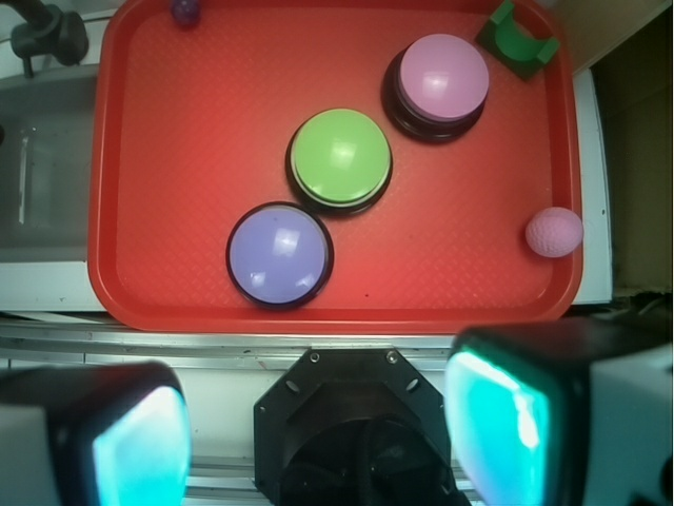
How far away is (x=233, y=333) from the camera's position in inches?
10.96

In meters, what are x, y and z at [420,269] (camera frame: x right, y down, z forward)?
(0.084, 0.009, 0.290)

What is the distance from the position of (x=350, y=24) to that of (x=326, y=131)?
0.397 feet

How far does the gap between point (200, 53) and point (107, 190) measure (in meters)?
0.144

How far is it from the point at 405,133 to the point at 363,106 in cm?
4.3

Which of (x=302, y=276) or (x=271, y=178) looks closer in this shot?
(x=302, y=276)

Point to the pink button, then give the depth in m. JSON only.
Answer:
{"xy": [442, 78], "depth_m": 0.261}

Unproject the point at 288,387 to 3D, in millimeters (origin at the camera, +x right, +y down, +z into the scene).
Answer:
(-24, 99, 264)

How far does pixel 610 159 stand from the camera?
11.98 inches

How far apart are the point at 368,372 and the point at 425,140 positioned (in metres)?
0.197

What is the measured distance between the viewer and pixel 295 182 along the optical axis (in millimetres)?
270

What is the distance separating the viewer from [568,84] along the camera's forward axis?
0.283m

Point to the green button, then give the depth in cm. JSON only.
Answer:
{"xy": [339, 161], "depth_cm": 25.9}

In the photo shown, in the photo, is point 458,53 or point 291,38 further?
point 291,38

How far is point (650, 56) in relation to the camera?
0.842 ft

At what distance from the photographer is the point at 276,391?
262 mm

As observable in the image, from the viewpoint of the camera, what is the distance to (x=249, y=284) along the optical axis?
0.257m

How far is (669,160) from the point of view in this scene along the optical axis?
0.828ft
